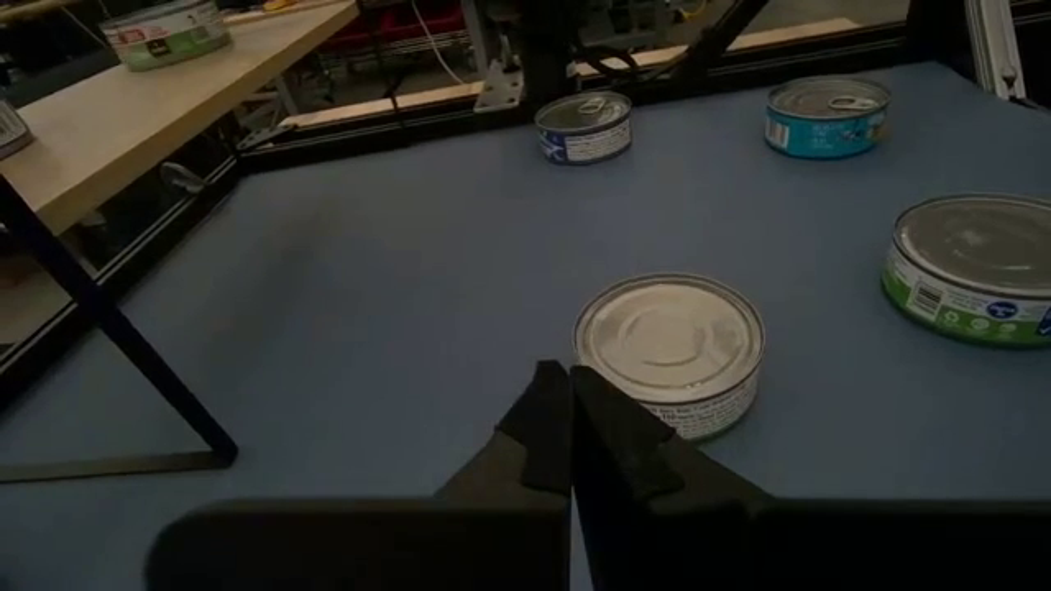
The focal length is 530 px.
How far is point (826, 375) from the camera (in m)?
0.249
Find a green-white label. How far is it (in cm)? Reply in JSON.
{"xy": [979, 317], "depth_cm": 23.6}
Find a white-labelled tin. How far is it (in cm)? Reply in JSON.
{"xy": [669, 335], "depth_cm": 24.3}
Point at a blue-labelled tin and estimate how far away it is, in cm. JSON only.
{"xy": [826, 109], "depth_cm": 39.0}
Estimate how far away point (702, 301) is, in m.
0.253
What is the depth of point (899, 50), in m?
0.500
